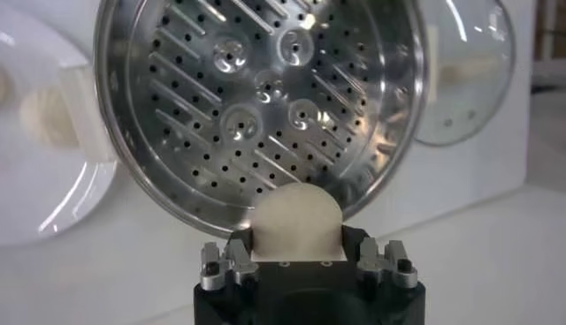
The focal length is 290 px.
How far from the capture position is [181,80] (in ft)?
0.979

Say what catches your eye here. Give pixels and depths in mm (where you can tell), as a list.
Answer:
- bun (296, 223)
- tray (261, 98): 322 mm

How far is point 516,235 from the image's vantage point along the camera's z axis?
0.524m

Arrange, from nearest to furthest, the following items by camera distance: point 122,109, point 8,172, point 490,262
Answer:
point 122,109 → point 8,172 → point 490,262

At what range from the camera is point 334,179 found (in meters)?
0.355

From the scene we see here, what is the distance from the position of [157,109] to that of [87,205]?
0.747 ft

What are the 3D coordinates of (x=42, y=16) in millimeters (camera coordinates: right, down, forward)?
(-310, -194, 369)

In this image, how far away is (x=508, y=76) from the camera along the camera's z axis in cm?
56.6

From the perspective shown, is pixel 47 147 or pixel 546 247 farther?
pixel 546 247

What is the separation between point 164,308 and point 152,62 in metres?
0.418

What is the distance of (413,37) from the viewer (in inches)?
11.11

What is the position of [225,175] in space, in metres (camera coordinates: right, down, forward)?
(-0.068, 0.008, 0.337)

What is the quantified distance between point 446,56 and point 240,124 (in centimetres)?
42.3

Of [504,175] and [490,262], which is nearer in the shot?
[490,262]

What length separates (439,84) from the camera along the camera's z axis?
50.1 cm

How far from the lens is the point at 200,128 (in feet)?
1.037

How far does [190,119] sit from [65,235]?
305 mm

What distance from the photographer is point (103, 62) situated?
0.708ft
